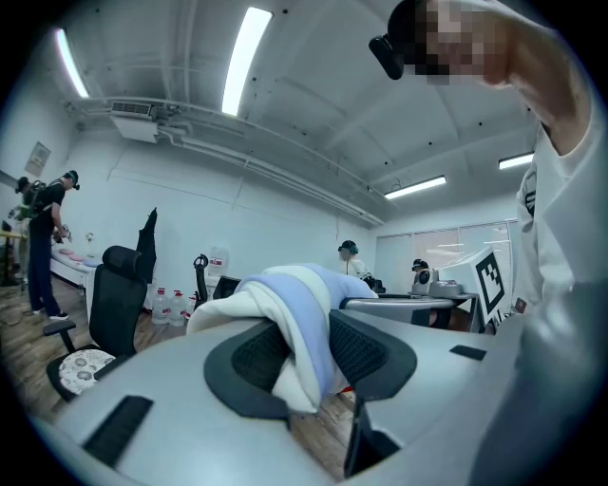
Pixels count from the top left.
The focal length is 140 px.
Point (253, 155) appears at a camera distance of two hundred thirty-six centimetres.
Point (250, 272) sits two hundred thirty-four centimetres from the camera.
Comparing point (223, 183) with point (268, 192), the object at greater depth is point (268, 192).
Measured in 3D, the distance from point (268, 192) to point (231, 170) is eighty centimetres.
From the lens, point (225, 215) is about two hundred twenty-one centimetres away.
